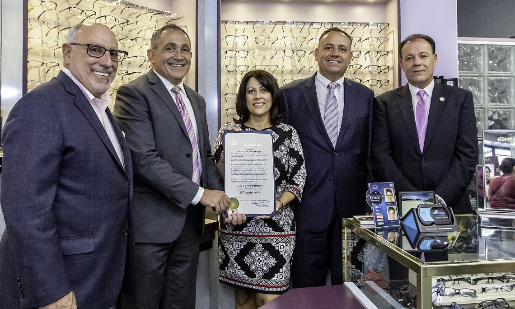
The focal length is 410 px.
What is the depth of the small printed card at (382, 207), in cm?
185.4
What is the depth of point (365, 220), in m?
1.881
